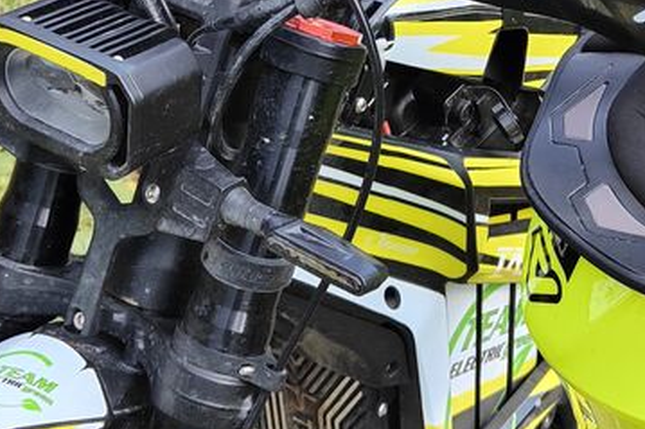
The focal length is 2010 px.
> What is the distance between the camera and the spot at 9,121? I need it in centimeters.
135.6 cm
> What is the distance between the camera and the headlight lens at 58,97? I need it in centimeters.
137.2 cm
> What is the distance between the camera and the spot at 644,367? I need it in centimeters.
132.3 cm
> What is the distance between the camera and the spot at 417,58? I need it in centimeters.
175.2 cm
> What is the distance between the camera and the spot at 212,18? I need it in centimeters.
140.1 cm
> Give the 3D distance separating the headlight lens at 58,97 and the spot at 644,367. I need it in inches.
17.1 in
